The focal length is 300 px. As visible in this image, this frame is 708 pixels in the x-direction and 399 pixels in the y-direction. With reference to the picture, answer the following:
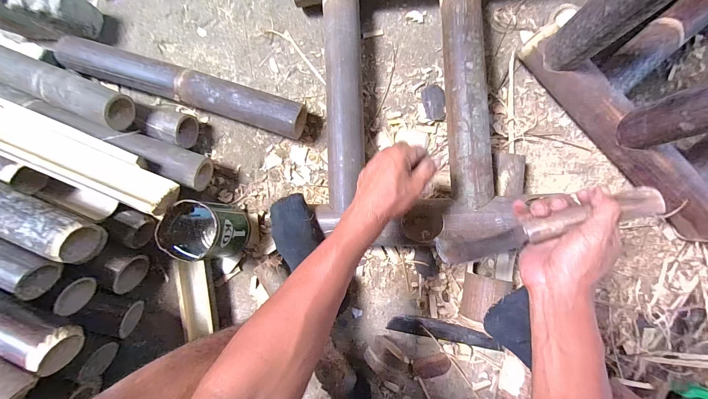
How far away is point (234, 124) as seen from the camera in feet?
1.980

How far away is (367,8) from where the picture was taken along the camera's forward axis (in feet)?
1.924

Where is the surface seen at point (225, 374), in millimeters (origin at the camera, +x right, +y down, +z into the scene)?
(-108, 147, 254)

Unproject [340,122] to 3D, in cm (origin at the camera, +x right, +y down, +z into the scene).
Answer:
(-2.3, -13.3, 51.8)

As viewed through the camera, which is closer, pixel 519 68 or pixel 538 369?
pixel 538 369

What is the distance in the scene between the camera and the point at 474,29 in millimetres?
477

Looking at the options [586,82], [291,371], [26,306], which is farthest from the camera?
[586,82]

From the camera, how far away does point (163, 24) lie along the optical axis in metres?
0.616

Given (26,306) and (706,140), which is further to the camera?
(706,140)

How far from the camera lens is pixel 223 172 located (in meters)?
0.603

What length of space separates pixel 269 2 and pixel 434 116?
401 millimetres

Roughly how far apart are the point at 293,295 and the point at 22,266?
43.7cm

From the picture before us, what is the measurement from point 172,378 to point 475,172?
453 mm

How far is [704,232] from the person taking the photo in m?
0.481

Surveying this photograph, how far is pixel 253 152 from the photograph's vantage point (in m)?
0.600

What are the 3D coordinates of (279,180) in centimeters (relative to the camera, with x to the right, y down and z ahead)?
(-14.8, -3.7, 59.7)

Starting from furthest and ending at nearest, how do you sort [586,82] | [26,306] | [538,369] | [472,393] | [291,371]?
[472,393], [586,82], [26,306], [538,369], [291,371]

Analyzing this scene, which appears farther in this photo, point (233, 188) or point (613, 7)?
point (233, 188)

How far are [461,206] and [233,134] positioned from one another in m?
0.453

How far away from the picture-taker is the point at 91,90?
522mm

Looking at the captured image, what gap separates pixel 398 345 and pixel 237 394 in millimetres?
387

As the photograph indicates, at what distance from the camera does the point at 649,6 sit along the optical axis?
34.7cm

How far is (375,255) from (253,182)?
280 mm
